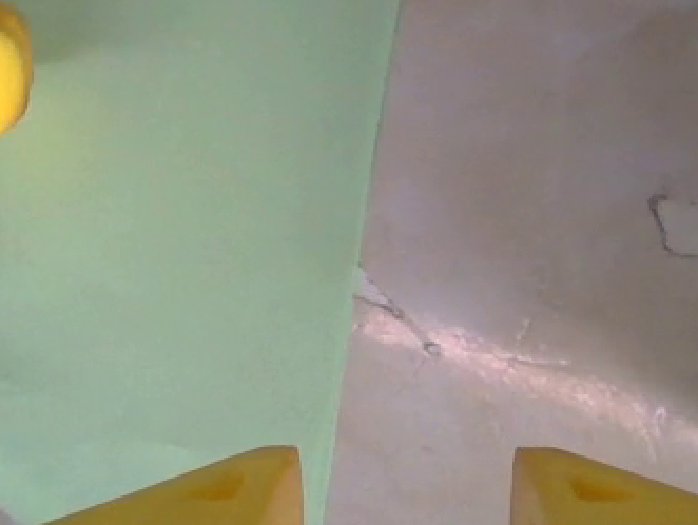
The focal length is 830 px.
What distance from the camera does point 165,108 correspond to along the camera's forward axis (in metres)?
0.148

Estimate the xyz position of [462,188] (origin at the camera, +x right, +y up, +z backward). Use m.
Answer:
(0.016, 0.011, -0.118)

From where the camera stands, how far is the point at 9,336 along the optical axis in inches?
7.66

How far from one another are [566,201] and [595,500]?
0.044 m

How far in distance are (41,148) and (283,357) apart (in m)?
0.069

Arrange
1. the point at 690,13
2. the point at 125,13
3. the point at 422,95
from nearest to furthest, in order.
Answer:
the point at 690,13 < the point at 422,95 < the point at 125,13

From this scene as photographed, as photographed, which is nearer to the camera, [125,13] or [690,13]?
[690,13]

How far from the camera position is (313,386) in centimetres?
14.4

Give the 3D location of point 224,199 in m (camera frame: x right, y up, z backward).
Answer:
(-0.021, 0.011, -0.145)

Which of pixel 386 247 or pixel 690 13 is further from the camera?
pixel 386 247

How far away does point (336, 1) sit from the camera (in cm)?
12.2

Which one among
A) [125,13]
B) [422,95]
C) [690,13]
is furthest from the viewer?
[125,13]

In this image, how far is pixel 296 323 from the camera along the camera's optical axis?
0.143 m

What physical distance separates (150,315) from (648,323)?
0.096 metres

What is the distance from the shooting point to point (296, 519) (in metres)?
0.093

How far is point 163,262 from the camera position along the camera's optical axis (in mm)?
158

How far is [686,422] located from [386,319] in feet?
0.152

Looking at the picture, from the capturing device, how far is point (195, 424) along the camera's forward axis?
0.165 metres

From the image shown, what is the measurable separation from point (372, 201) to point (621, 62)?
44mm

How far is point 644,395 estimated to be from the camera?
0.361ft

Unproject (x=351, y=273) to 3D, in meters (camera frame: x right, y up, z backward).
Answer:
(0.001, -0.001, -0.133)

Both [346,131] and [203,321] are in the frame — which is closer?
[346,131]
